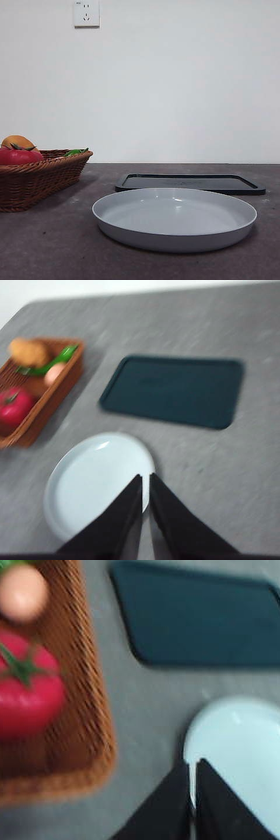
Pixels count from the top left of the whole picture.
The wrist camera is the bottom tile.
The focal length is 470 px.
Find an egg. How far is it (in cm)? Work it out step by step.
Pixel: (21, 592)
Opposite edges: (5, 570), (36, 618)
Apparent span = √((36 − 5)² + (618 − 570)²) = 57 px
Real span ≈ 4.8 cm
Distance from the camera = focal length × real span ÷ apparent span = 470 × 4.8 ÷ 57 = 39.6 cm
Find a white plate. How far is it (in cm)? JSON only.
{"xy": [279, 778], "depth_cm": 48.0}
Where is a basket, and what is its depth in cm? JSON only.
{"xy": [87, 671], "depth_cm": 37.1}
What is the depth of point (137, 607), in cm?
53.2
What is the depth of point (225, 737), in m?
0.476
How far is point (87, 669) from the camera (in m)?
0.374
